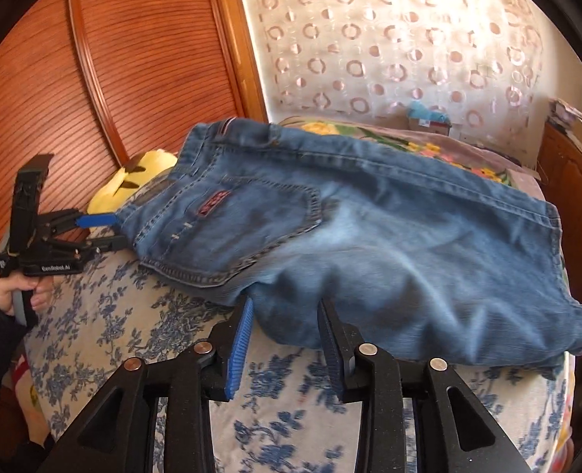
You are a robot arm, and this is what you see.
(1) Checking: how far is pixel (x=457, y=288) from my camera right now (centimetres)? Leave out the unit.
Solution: 14.7
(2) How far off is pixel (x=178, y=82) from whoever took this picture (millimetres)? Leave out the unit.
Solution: 782
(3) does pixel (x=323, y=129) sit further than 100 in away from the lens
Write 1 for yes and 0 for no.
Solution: 0
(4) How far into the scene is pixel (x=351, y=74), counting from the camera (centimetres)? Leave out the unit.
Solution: 151.5
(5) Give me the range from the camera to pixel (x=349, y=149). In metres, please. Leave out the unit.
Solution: 0.259
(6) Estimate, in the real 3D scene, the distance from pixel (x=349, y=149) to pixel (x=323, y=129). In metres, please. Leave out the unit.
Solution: 0.980
